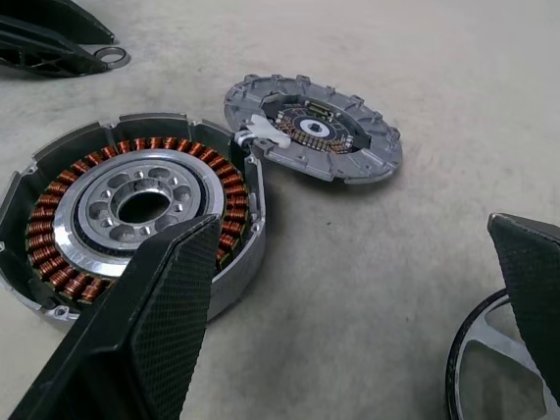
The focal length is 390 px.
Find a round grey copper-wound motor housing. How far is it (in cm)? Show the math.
Location: (371, 160)
Opposite edges: (226, 95), (401, 160)
Apparent size = √((401 − 226)² + (160 − 95)²) = 187 px
Physical size ≈ 8.6 cm
Depth = focal length × physical size ÷ apparent size = 390 × 8.6 ÷ 187 = 17.9 cm
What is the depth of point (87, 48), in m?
0.23
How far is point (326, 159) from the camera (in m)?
0.16
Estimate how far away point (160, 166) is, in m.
0.15
